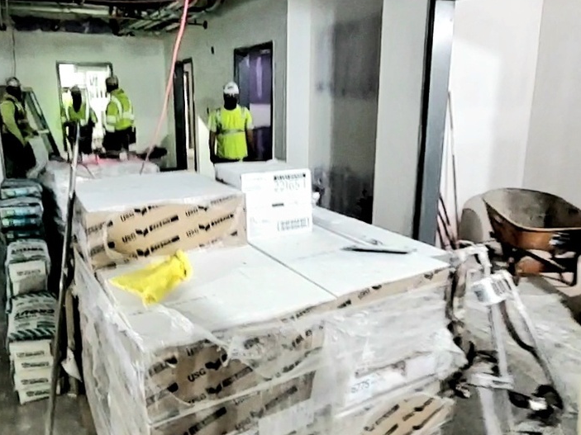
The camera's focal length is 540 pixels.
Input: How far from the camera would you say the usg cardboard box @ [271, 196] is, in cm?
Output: Maybe 226.5 cm.
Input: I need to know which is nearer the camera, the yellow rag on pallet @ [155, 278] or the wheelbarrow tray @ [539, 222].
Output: The closer one is the yellow rag on pallet.
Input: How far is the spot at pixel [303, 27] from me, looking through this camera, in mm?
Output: About 4841 mm from the camera.
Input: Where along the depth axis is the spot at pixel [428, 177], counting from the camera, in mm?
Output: Roughly 3461 mm from the viewpoint.
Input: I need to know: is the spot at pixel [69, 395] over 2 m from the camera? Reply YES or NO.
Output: YES
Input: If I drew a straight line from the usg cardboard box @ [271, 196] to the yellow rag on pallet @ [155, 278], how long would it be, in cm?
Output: Around 70.3 cm, point to point.
